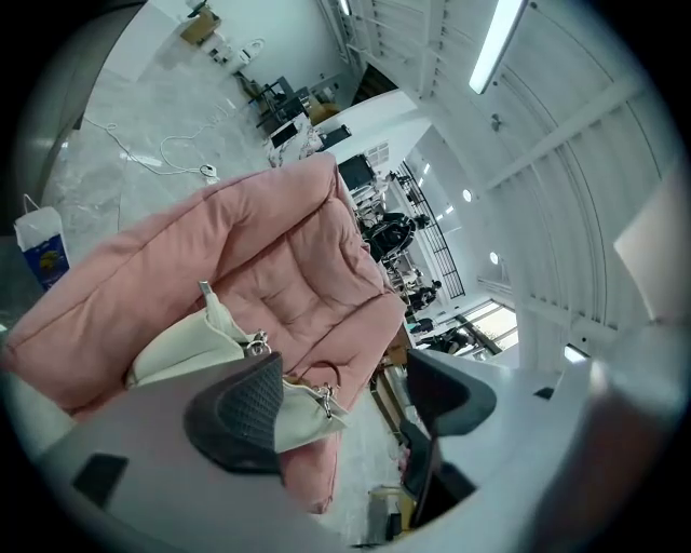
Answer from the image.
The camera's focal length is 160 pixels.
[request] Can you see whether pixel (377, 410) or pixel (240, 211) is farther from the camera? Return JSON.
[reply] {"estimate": "pixel (377, 410)"}
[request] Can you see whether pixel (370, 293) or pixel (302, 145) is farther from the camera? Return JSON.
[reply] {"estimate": "pixel (302, 145)"}
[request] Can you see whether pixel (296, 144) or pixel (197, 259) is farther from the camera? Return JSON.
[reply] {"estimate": "pixel (296, 144)"}
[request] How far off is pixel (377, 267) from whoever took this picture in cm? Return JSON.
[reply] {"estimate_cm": 55.7}
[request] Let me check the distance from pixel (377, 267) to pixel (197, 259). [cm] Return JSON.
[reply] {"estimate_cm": 49.5}
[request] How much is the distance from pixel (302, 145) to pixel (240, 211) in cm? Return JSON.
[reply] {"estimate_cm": 255.6}
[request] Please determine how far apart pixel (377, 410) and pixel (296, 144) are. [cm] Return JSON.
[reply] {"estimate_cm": 400.4}
